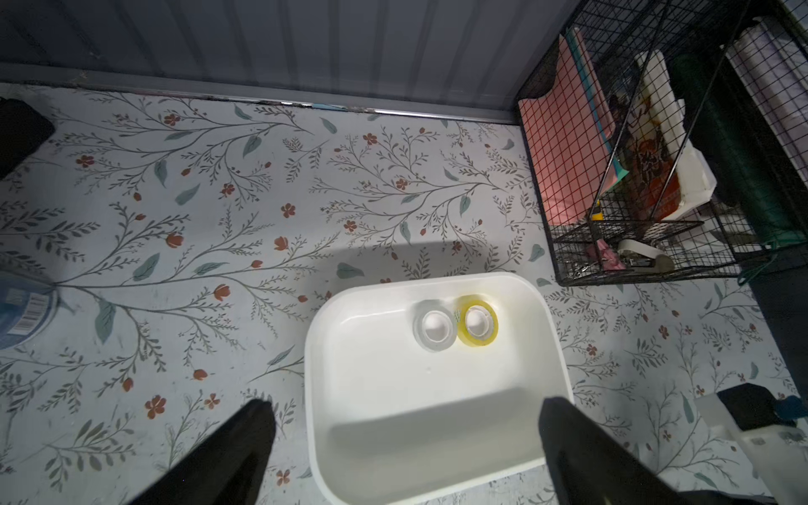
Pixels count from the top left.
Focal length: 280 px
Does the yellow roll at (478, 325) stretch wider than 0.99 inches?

yep

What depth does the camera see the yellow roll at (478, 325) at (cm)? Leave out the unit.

33.2

